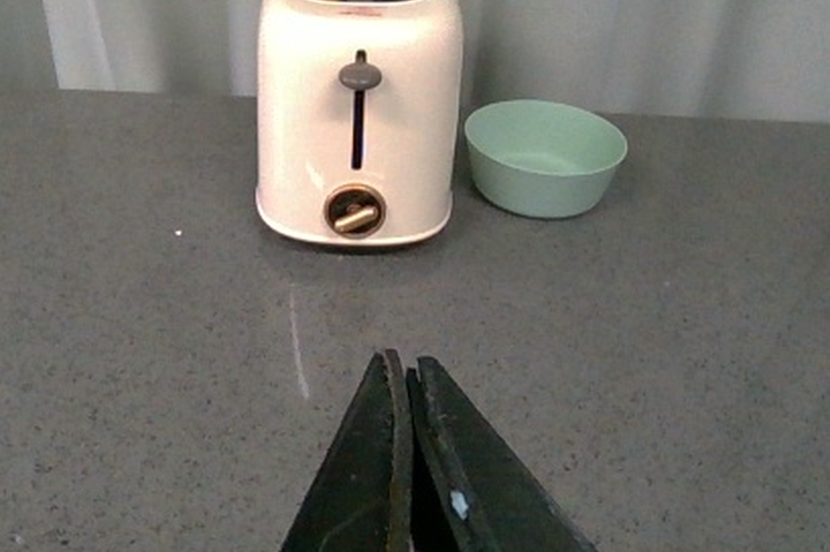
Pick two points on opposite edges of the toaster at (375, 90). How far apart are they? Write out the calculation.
Physical size ~ 12.3 cm
Edges: (257, 89), (458, 91)
Apparent size = sqrt((458 - 257)**2 + (91 - 89)**2) = 201 px
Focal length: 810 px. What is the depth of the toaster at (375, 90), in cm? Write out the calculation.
Depth = focal length * physical size / apparent size = 810 * 12.3 / 201 = 49.6 cm
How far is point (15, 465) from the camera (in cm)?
39.5
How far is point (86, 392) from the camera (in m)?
0.437
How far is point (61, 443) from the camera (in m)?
0.407
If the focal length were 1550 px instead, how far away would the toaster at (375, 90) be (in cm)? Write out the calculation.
Depth = focal length * physical size / apparent size = 1550 * 12.3 / 201 = 94.9 cm
